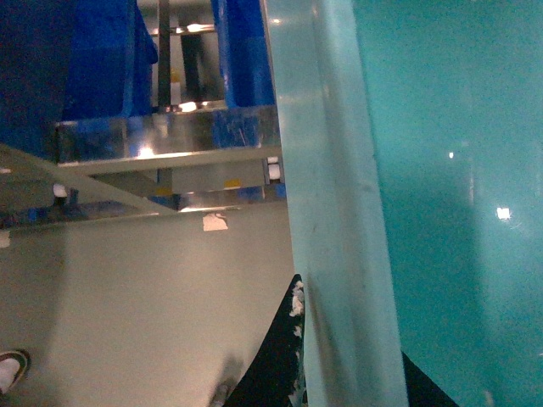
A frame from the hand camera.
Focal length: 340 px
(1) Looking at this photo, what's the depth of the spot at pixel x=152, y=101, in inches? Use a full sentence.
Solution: The spot at pixel x=152, y=101 appears at a camera distance of 28.0in.
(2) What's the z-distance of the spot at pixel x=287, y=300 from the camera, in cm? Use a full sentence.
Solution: The camera is separated from the spot at pixel x=287, y=300 by 8.5cm.
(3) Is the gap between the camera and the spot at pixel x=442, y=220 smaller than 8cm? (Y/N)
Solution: N
